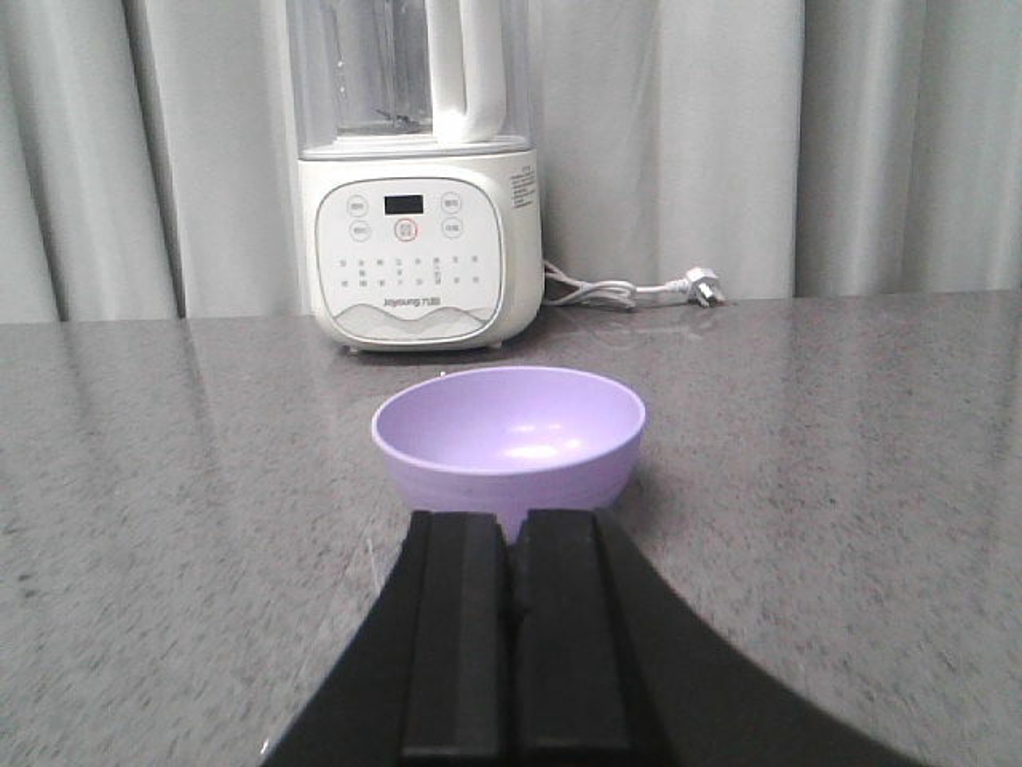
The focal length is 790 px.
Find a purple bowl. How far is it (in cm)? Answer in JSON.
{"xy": [505, 443], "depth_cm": 43.4}
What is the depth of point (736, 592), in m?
0.33
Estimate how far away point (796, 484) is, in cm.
42.2
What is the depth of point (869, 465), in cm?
44.0
